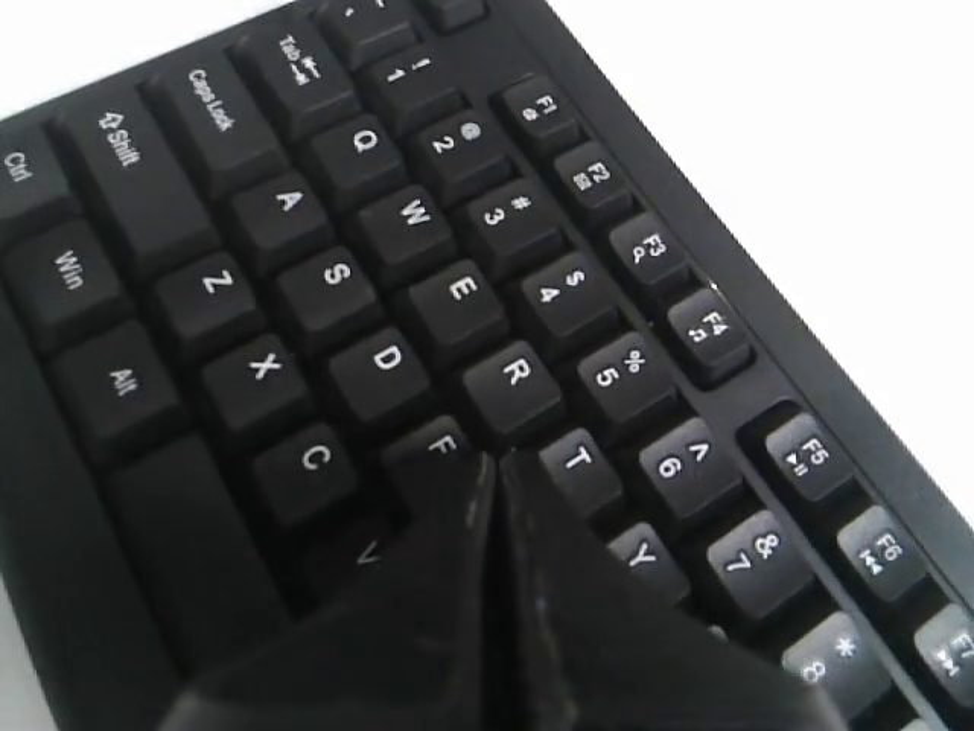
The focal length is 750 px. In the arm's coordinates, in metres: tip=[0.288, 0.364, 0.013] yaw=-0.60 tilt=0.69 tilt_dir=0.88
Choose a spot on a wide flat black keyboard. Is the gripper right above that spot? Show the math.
Wide flat black keyboard: at (388, 367)
Going straight down, the gripper lands at: (493, 548)
Offset right in the image ≈ -0.019 m
Offset up in the image ≈ 0.029 m
Image right, in the arm's axes = (cos(yaw), sin(yaw)) = (cos(-0.60), sin(-0.60)) = (0.825, -0.565)
Image up, in the arm's axes = (-sin(yaw), cos(yaw)) = (0.565, 0.825)
Move = offset right × image right + offset up × image up = -0.019 × (0.825, -0.565) + 0.029 × (0.565, 0.825) = (0.001, 0.035) m
Target = tip + move = (0.288, 0.364) + (0.001, 0.035) = (0.289, 0.399) m
Length of the move = √(0.001² + 0.035²) = 0.035 m
Lined up (within 0.02 m)? 0.035 ≥ 0.02, so no
